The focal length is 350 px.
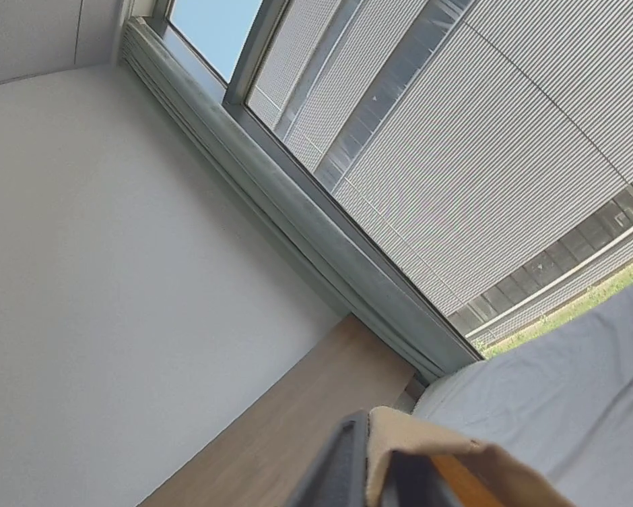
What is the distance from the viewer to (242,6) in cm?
147.7

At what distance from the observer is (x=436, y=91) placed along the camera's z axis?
3.459 feet

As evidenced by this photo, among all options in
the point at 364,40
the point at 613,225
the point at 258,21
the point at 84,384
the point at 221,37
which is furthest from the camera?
the point at 221,37

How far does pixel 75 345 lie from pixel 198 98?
1.17 metres

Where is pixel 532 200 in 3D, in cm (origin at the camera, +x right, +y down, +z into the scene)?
(69.3, -16.6, 97.8)

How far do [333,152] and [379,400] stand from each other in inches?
40.82

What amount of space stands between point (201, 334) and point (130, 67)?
1792mm

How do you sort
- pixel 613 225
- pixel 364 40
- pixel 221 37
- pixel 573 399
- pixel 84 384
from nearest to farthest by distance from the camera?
1. pixel 573 399
2. pixel 613 225
3. pixel 84 384
4. pixel 364 40
5. pixel 221 37

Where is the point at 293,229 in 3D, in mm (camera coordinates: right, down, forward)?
(-100, -101, 1485)

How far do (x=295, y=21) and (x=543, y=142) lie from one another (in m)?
1.11

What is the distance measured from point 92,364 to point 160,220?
26.05 inches

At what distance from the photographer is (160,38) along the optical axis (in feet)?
5.52

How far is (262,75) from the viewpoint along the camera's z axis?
1.56 m

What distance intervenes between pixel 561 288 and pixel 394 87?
3.041 feet

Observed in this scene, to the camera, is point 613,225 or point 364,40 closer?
point 613,225

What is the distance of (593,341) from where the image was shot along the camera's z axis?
718mm

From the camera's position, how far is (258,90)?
63.39 inches

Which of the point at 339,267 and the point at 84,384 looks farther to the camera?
the point at 339,267

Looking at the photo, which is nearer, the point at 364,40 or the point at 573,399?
the point at 573,399

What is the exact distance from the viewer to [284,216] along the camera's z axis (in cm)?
148.3

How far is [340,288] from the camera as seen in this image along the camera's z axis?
1.47 m

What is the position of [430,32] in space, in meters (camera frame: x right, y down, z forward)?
(0.359, -0.731, 0.977)

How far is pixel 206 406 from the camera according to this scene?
3.677 feet
